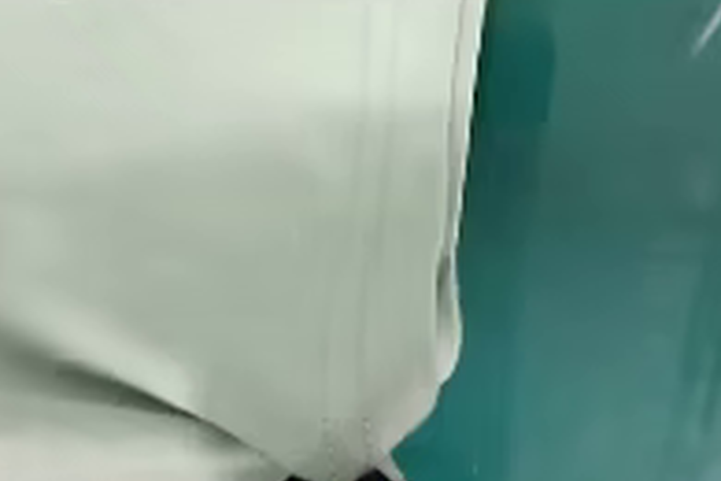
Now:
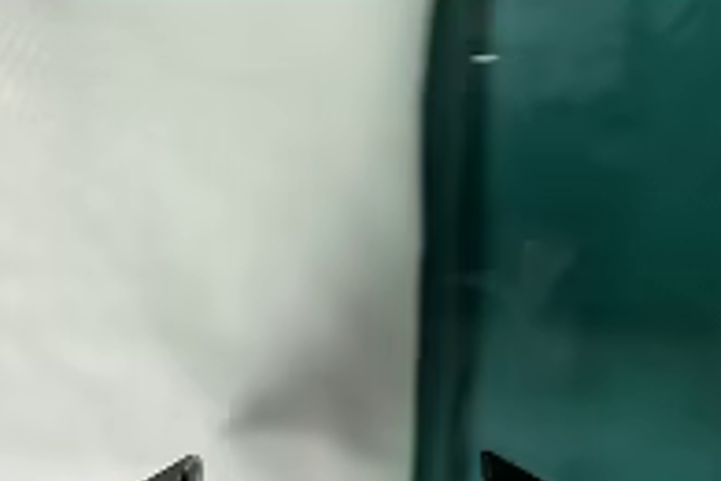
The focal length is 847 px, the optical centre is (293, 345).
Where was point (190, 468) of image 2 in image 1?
on the gripper
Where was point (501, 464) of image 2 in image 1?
on the gripper
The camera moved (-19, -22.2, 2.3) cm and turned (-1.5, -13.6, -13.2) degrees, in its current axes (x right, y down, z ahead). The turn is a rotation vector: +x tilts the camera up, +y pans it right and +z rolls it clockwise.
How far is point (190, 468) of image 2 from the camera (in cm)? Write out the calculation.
Match in image 1: it moves with the camera, so can't triangulate
Depth ≈ 16.4 cm
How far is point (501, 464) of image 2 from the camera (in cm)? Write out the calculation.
Match in image 1: it moves with the camera, so can't triangulate
Depth ≈ 15.8 cm
